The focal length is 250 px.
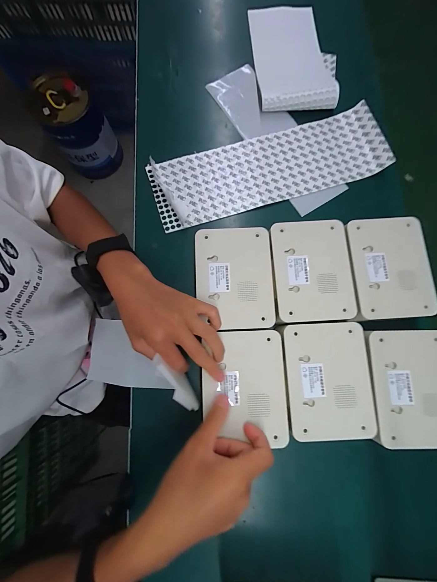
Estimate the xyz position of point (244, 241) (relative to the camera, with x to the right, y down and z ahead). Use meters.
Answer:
(0.035, -0.068, 0.338)

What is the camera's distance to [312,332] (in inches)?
12.52

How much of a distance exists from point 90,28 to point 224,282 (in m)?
1.04

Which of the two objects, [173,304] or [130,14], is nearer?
[173,304]

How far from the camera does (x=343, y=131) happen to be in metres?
0.42

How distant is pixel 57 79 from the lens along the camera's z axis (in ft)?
2.88

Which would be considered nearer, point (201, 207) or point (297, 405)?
point (297, 405)

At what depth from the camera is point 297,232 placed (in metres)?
0.34

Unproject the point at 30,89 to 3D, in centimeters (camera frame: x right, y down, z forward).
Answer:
(-66.5, -71.4, 86.9)

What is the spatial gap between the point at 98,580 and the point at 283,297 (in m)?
0.33

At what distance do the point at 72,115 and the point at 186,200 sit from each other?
84.1 cm

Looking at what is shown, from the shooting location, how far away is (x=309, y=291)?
0.33 meters

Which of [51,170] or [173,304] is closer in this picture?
[173,304]

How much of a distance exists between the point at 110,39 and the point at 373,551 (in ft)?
4.58

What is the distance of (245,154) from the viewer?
41.3cm

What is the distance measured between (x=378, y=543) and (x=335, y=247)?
15.55 inches

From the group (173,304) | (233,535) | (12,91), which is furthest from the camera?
(12,91)

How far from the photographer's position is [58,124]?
88.3 centimetres

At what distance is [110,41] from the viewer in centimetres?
82.4

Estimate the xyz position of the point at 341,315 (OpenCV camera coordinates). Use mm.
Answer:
(161, 32, 322)

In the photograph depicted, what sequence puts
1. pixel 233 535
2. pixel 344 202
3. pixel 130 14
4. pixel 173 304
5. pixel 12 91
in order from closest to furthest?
pixel 173 304, pixel 233 535, pixel 344 202, pixel 130 14, pixel 12 91

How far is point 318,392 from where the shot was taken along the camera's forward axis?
30.5 cm

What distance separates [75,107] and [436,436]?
129.0 cm
